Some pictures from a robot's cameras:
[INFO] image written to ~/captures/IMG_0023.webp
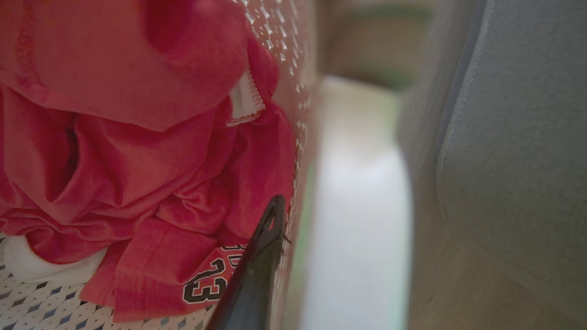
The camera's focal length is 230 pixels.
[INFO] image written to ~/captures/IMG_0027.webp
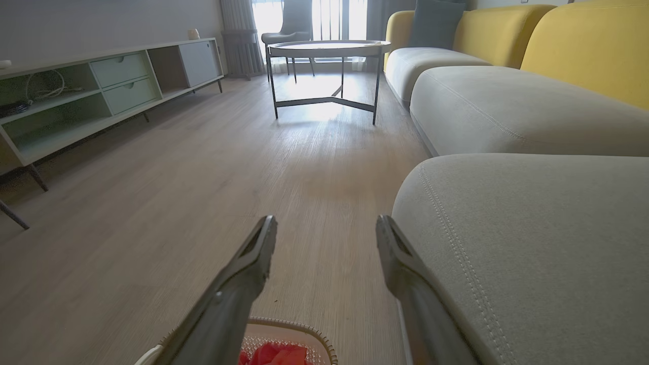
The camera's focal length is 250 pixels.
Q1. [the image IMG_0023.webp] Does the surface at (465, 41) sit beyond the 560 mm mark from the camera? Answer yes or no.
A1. no

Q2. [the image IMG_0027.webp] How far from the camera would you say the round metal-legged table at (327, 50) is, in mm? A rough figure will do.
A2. Roughly 1479 mm.

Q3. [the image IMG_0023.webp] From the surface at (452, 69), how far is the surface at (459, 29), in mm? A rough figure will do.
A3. Somewhere around 60 mm.

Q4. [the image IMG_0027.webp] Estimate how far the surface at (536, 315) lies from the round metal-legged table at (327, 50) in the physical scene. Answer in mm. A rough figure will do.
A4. approx 1557 mm

